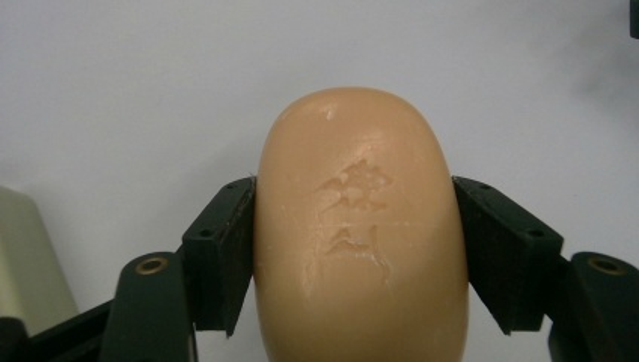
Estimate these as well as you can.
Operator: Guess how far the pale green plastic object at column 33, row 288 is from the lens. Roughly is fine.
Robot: 6 inches
